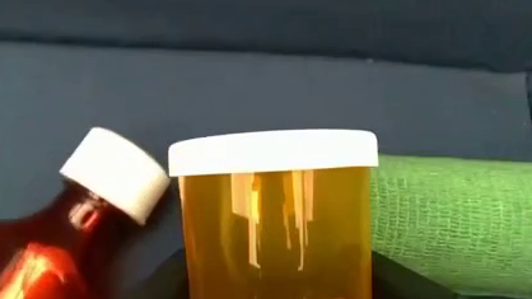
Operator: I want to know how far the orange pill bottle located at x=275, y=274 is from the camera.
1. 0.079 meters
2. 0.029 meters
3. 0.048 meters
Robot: 1
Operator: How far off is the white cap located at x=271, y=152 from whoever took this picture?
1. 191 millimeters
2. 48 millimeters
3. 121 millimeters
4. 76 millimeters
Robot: 4
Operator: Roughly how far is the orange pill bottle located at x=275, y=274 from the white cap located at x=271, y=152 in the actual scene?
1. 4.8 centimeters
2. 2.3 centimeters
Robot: 2
